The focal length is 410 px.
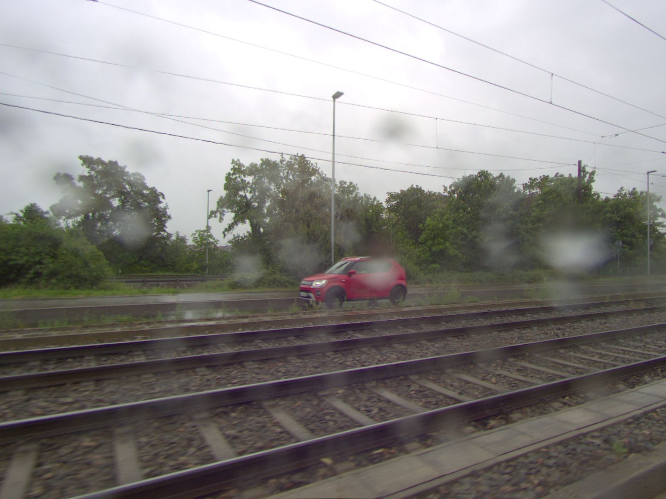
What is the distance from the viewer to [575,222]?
38.4 metres

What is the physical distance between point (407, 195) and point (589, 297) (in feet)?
164

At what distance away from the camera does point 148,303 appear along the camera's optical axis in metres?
12.6

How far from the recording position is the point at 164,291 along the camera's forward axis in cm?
1509

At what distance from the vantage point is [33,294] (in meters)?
13.1

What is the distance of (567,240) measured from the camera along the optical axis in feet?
120

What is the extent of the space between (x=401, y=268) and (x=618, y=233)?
1407 inches

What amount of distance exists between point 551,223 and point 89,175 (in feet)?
132

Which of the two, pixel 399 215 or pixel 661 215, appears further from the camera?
pixel 399 215

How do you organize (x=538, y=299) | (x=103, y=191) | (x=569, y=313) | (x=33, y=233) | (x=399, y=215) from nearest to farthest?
1. (x=569, y=313)
2. (x=538, y=299)
3. (x=33, y=233)
4. (x=103, y=191)
5. (x=399, y=215)

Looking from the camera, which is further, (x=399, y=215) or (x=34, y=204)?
(x=399, y=215)

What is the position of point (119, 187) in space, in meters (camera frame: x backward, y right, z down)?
(-33.57, -17.35, -4.84)

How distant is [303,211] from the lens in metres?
29.7

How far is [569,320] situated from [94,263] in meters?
17.2

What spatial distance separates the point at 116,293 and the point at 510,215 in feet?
73.6

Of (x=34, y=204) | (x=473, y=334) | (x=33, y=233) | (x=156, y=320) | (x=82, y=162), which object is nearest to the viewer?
(x=473, y=334)

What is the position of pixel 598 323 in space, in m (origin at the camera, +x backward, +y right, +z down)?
(-9.01, 5.88, 1.58)

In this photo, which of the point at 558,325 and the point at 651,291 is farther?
the point at 651,291

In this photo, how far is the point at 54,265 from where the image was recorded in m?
15.9

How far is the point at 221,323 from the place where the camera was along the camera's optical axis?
28.0ft

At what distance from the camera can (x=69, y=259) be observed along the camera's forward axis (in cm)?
1633

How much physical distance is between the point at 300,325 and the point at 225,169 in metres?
38.6

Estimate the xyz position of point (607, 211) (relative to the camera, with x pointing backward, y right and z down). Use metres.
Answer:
(-39.09, 26.34, -3.50)
